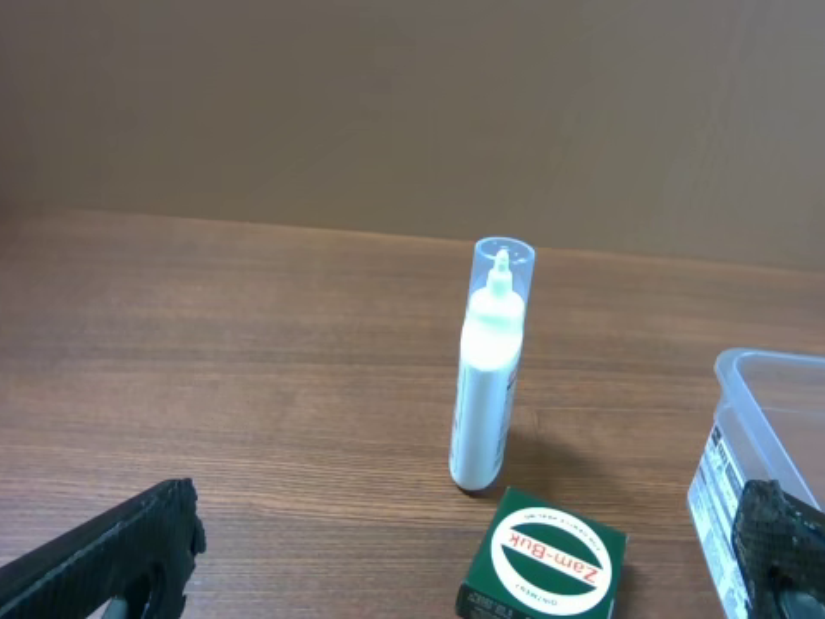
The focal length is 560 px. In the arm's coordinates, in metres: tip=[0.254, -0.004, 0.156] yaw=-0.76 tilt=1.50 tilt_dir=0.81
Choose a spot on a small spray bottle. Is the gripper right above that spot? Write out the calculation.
Small spray bottle: at (490, 327)
Where the gripper would land: below the image
Offset right in the image ≈ 0.017 m
Offset up in the image ≈ 0.167 m
Image right, in the arm's axes = (cos(yaw), sin(yaw)) = (cos(-0.76), sin(-0.76)) = (0.725, -0.689)
Image up, in the arm's axes = (-sin(yaw), cos(yaw)) = (0.689, 0.725)
Move = offset right · image right + offset up · image up = 0.017 · (0.725, -0.689) + 0.167 · (0.689, 0.725) = (0.127, 0.109) m
New position = tip + move = (0.254, -0.004) + (0.127, 0.109) = (0.381, 0.105) m
Distance to move = √(0.127² + 0.109²) = 0.167 m
Lined up (within 0.02 m)? 0.167 ≥ 0.02, so no
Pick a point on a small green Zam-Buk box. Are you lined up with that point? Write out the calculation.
Small green Zam-Buk box: at (547, 561)
Where the gripper would land: below the image
Offset right in the image ≈ 0.052 m
Offset up in the image ≈ 0.099 m
Image right, in the arm's axes = (cos(yaw), sin(yaw)) = (cos(-0.76), sin(-0.76)) = (0.725, -0.689)
Image up, in the arm's axes = (-sin(yaw), cos(yaw)) = (0.689, 0.725)
Move = offset right · image right + offset up · image up = 0.052 · (0.725, -0.689) + 0.099 · (0.689, 0.725) = (0.106, 0.036) m
New position = tip + move = (0.254, -0.004) + (0.106, 0.036) = (0.360, 0.032) m
Distance to move = √(0.106² + 0.036²) = 0.112 m
Lined up (within 0.02 m)? 0.112 ≥ 0.02, so no
